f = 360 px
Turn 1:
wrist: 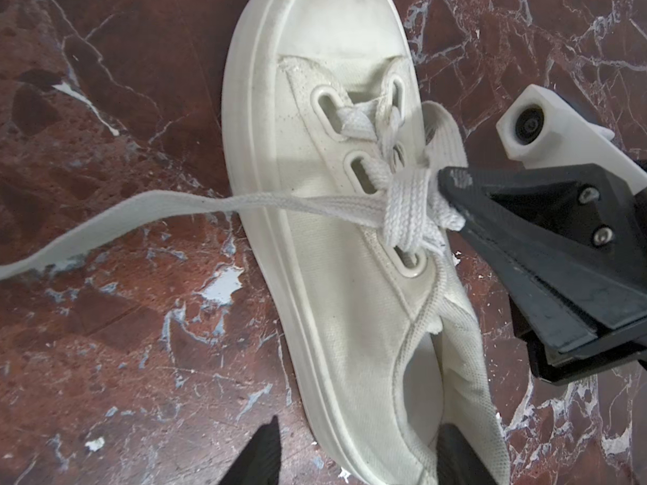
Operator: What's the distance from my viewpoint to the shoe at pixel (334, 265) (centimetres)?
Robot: 14.9cm
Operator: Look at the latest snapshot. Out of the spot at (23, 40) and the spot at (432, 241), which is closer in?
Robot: The spot at (432, 241)
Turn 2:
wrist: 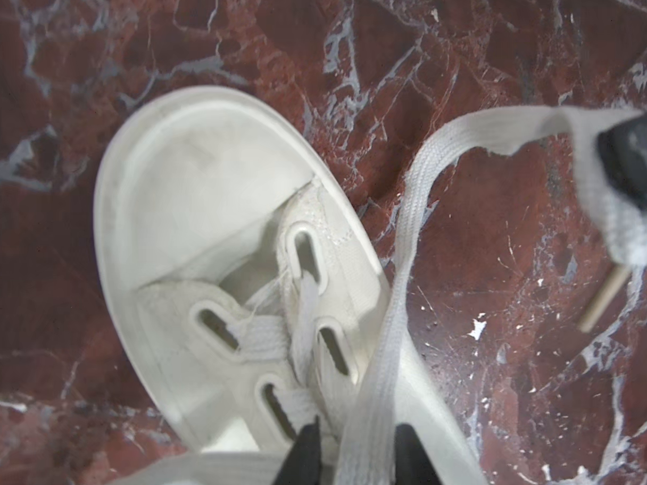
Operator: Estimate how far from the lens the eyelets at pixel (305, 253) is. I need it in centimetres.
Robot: 12.2cm
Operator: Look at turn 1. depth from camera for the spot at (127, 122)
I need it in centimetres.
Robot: 16.8cm
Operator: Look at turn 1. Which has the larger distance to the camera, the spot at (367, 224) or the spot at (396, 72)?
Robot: The spot at (396, 72)
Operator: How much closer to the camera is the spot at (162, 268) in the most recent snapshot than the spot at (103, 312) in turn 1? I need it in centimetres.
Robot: 4.5cm
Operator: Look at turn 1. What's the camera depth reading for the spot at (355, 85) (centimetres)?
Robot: 16.1cm
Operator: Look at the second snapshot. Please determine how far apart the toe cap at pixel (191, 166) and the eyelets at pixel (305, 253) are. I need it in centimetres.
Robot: 4.4cm
